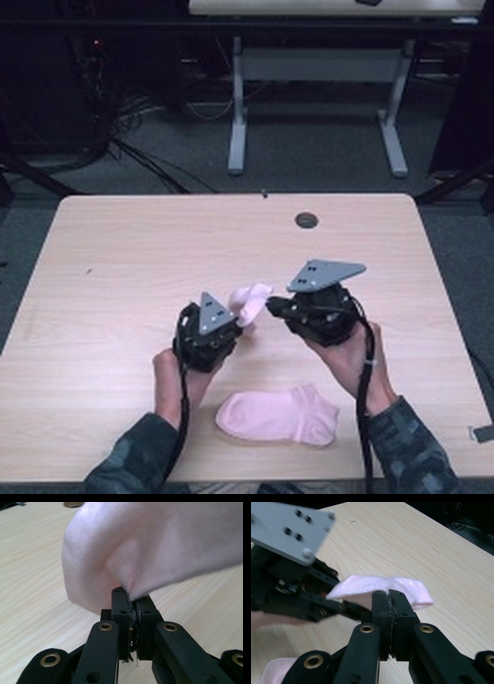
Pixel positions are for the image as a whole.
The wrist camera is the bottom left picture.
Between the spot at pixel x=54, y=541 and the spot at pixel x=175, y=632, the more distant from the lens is the spot at pixel x=54, y=541.
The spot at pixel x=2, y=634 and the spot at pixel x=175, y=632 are 7 in apart.
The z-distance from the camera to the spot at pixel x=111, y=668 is 2 in.
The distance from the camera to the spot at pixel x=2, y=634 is 7 in.
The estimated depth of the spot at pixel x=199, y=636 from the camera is 7 in.
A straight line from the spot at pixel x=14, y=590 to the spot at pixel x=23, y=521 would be 7 in long.
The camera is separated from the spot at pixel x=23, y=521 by 12 in.
